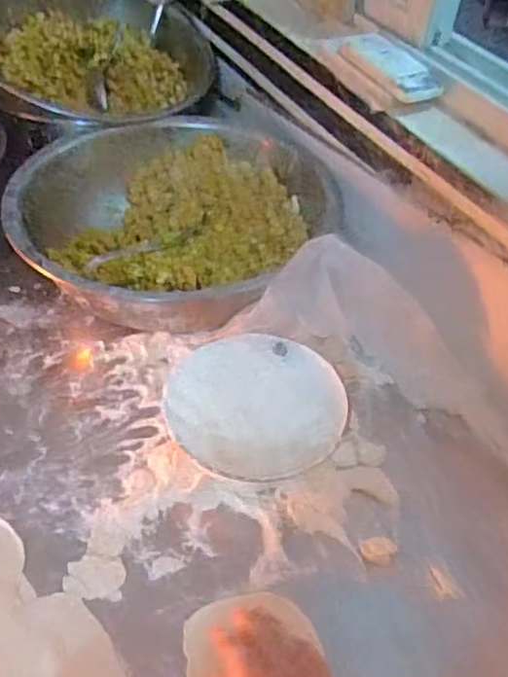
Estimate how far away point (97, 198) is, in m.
0.773
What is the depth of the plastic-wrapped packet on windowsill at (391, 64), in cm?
75.2
